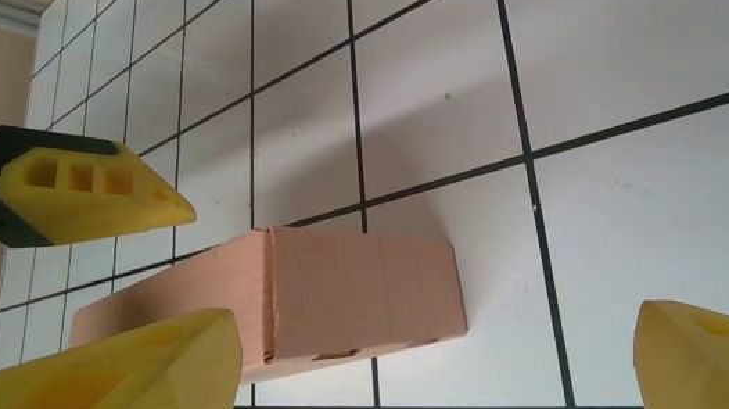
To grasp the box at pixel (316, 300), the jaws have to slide left.
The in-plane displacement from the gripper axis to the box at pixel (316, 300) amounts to 1.5 inches to the left and 2.3 inches down.
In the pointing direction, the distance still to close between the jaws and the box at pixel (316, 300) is 2.7 inches.
